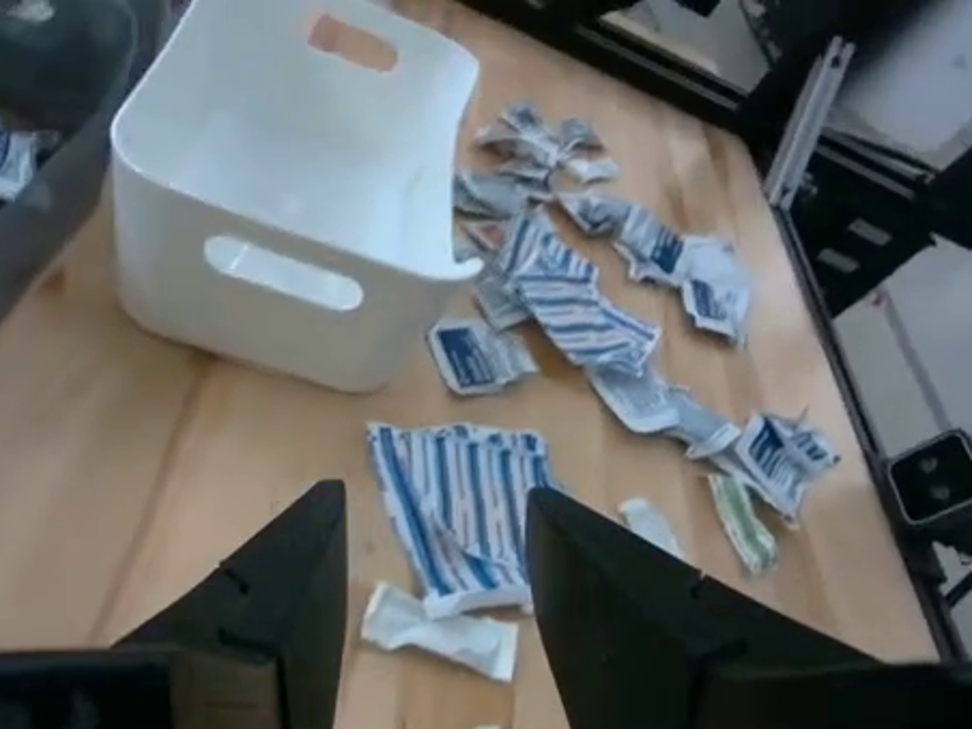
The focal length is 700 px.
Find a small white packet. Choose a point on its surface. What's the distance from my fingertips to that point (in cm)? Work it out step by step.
Where the fingertips would meet: pixel (447, 515), depth ≈ 11.0 cm
Small white packet: pixel (474, 641), depth ≈ 25.2 cm
Forward = object depth - fingertip depth = 25.2 - 11.0 = 14.2 cm
Right of the fingertips ≈ 2.3 cm
Down from the fingertips ≈ 7.1 cm
Distance = √(forward² + right² + down²) = √(14.2² + 2.3² + 7.1²) = 16.0 cm
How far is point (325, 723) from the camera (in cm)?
8.7
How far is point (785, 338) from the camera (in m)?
0.472
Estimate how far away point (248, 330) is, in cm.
27.3
